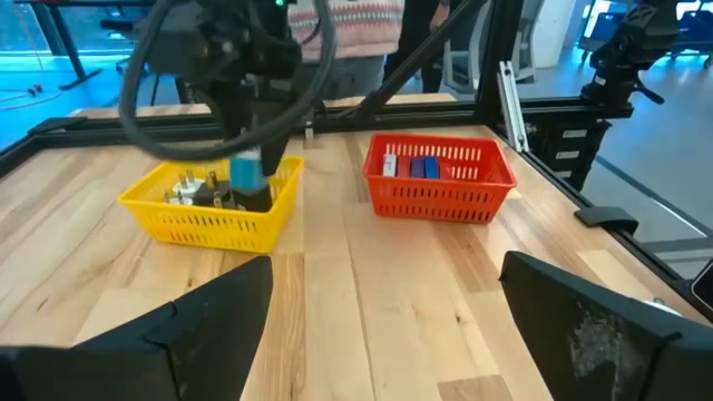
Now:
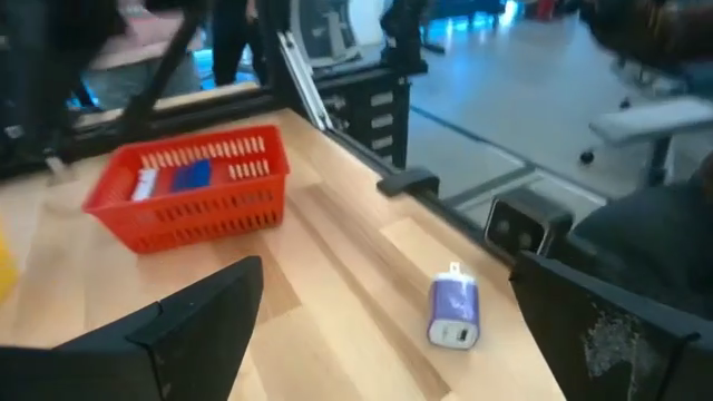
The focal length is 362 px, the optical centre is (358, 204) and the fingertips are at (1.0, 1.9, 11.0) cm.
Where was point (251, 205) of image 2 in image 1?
[470, 202]
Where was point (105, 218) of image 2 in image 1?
[370, 184]
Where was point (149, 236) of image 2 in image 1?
[391, 205]
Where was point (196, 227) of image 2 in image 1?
[425, 208]
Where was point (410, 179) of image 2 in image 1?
[609, 217]
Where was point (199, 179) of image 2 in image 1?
[429, 172]
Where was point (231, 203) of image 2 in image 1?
[454, 196]
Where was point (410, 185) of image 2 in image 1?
[609, 222]
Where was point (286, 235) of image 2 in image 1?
[492, 233]
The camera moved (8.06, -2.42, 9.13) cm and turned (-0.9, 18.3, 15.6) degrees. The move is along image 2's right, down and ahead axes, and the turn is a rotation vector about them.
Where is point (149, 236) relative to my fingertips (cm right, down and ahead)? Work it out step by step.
Match in image 1: (391, 205)
Lens distortion: small
Corrected for the turn = (391, 205) rotated by (0.9, -18.3, -15.6) degrees = (274, 206)
Shift in x = 274 − 149 = 125 px
Pixels from centre = 274 − 358 = -84 px
Depth = (focal length × move right − pixels from centre × move ahead) ÷ shift = (362 × 8.06 − (-84) × 9.13) ÷ 125 = (2917.72 − (-766.92)) ÷ 125 = 3684.64 ÷ 125 = 29.5 cm
Right of the camera ≈ -17.2 cm
Down from the camera ≈ 2.7 cm
Offset = (right, down, depth) − fingertips = (-17.2, 2.7, 29.5) − (1.0, 1.9, 11.0) = (-18.2, 0.8, 18.5) cm
Would closing now pinch that exact spot? no
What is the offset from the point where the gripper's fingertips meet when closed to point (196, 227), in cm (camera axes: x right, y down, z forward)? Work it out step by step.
Match in image 1: (425, 208)
Lens distortion: small
Corrected for the turn = (425, 208) rotated by (0.9, -18.3, -15.6) degrees = (308, 200)
Shift in x = 308 − 196 = 112 px
Pixels from centre = 308 − 358 = -50 px
Depth = (focal length × move right − pixels from centre × move ahead) ÷ shift = (362 × 8.06 − (-50) × 9.13) ÷ 112 = (2917.72 − (-456.5)) ÷ 112 = 3374.22 ÷ 112 = 30.1 cm
Right of the camera = (x − centre x) × depth ÷ focal length = (196 − 358) × 30.1 ÷ 362 = -13.5 cm
Down from the camera = (y − centre y) × depth ÷ focal length = (227 − 204) × 30.1 ÷ 362 = 1.9 cm
Offset = (right, down, depth) − fingertips = (-13.5, 1.9, 30.1) − (1.0, 1.9, 11.0) = (-14.5, 0.0, 19.1) cm
Would closing now pinch that exact spot? no
